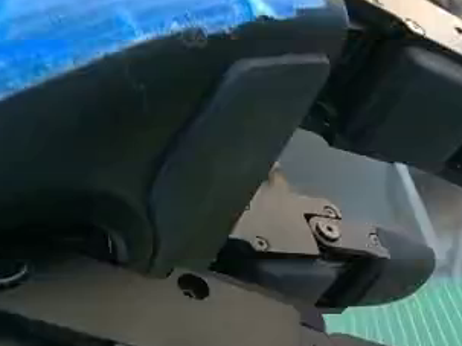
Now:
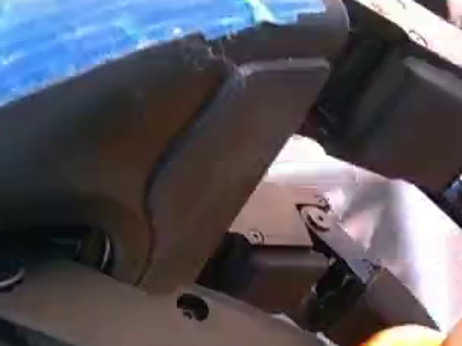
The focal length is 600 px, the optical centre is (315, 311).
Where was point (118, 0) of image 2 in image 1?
moved
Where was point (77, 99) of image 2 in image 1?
on the gripper
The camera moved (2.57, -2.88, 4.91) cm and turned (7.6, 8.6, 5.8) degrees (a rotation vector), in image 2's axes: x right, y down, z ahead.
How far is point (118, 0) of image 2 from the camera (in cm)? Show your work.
Same point in image 1: it moved, so can't triangulate
Depth by eye ≈ 5.5 cm
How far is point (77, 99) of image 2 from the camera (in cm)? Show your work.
Same point in image 1: it moves with the camera, so can't triangulate
Depth by eye ≈ 5.5 cm
